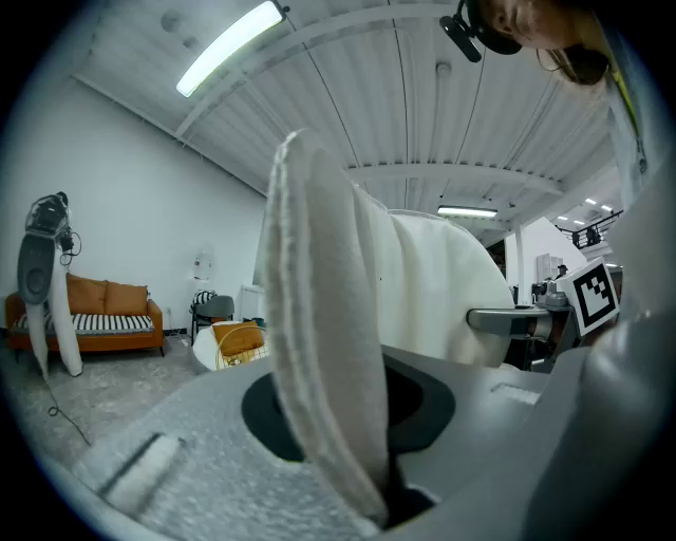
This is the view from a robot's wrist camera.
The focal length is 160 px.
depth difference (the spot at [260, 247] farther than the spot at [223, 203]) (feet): 3.0
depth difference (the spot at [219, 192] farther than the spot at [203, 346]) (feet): 3.2
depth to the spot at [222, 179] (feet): 7.0
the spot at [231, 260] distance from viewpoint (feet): 8.3
